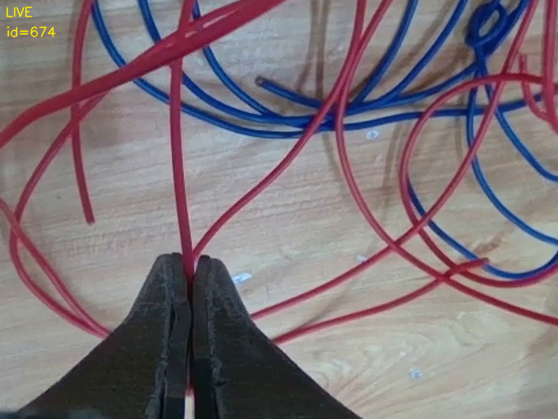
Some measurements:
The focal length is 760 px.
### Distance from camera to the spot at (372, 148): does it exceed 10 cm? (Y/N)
Y.

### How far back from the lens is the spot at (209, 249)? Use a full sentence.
The camera is separated from the spot at (209, 249) by 20.2 cm.

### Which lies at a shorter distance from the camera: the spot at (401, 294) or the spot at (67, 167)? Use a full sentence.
The spot at (401, 294) and the spot at (67, 167) differ in depth, and the closer of them is the spot at (67, 167).

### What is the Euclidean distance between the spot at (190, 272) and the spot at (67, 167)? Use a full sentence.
Measured in 3D, the distance from the spot at (190, 272) to the spot at (67, 167) is 5.7 cm.

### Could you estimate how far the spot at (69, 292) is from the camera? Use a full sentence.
Along the camera's viewing axis, the spot at (69, 292) is 19.4 cm out.

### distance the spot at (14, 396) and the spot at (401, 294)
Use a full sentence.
Going straight from the spot at (14, 396) to the spot at (401, 294) covers 11.7 cm.

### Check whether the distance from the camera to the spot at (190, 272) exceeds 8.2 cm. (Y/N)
Y.

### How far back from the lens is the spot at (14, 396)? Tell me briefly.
The depth of the spot at (14, 396) is 20.7 cm.

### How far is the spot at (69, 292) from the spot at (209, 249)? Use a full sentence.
The vector from the spot at (69, 292) to the spot at (209, 249) has a length of 3.9 cm.

